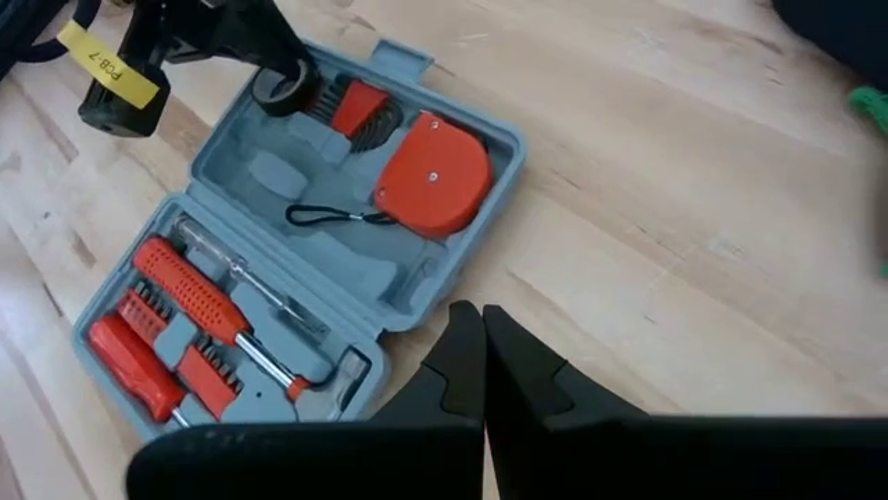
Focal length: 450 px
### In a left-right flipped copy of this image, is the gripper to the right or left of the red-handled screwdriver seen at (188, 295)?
Left.

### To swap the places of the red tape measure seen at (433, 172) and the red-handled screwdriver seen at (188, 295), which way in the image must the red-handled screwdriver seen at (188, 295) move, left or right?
Right.

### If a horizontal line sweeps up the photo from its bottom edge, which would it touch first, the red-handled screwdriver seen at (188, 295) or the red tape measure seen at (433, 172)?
The red-handled screwdriver.

